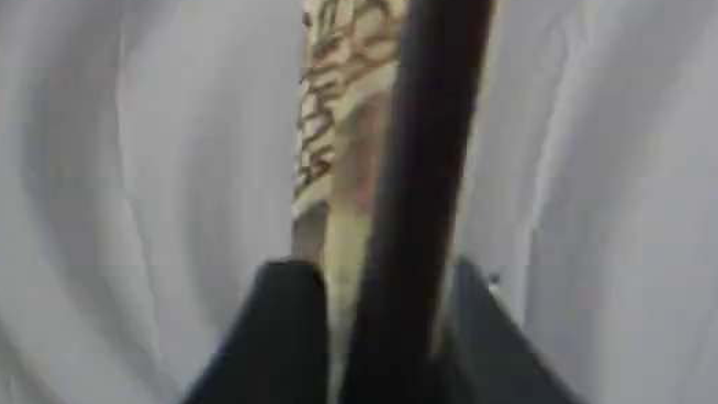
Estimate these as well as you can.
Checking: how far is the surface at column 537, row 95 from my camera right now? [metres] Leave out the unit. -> 1.43
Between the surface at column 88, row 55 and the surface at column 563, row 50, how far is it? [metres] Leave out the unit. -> 0.53
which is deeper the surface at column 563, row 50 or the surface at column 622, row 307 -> surface at column 622, row 307
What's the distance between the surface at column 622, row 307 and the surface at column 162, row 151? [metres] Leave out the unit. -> 0.63
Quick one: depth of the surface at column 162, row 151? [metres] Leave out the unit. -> 1.45
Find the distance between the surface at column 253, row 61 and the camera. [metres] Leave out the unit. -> 1.38
